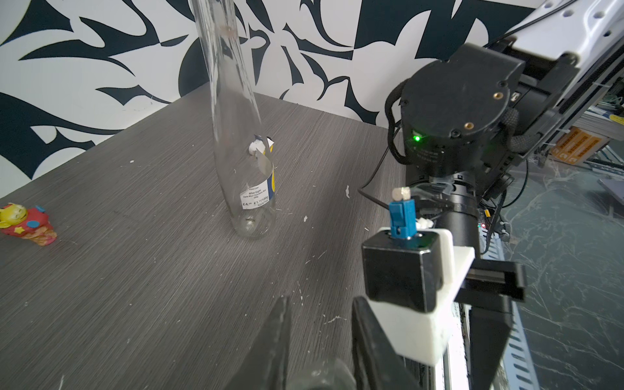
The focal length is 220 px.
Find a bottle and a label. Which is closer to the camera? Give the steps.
Bottle: pixel (243, 156), depth ~ 26.3 cm
Label: pixel (258, 194), depth ~ 29.8 cm
Depths: 26.3 < 29.8
Closer: bottle
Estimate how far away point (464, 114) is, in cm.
12.2
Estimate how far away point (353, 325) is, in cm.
8.4
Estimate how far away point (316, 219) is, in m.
0.410
